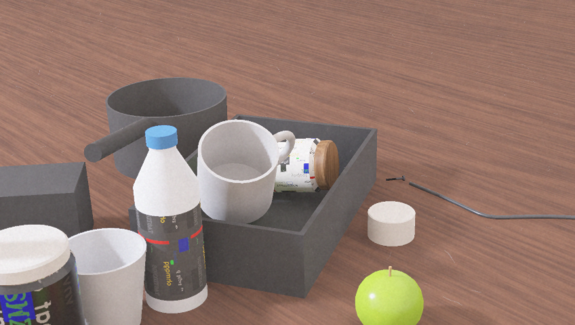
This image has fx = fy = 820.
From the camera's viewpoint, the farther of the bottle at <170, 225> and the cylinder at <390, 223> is the cylinder.
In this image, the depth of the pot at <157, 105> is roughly 1.246 m.
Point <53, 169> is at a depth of 0.962 m.
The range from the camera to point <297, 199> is 1.057 m.
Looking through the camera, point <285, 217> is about 1.012 m away.
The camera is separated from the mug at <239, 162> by 0.959 m.
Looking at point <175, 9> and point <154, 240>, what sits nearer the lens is point <154, 240>.
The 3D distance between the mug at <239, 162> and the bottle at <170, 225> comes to 0.184 m.
